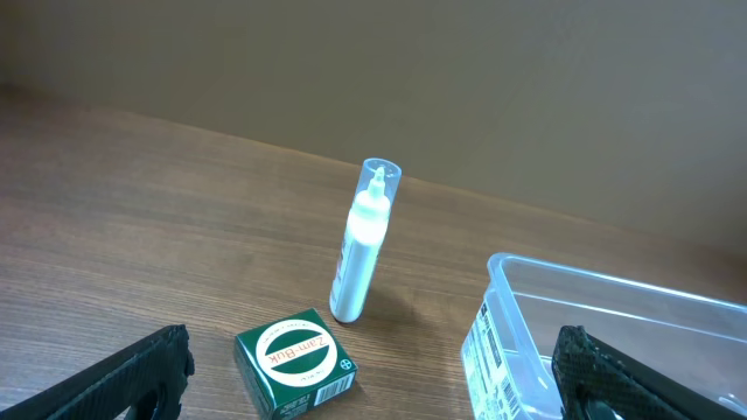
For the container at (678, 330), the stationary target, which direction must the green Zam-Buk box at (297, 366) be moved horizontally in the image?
right
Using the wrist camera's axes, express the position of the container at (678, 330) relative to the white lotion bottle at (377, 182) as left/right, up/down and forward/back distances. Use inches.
10.0 in to the right, 4.8 in down and 1.2 in forward
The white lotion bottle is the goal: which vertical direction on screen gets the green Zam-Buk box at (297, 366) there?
up
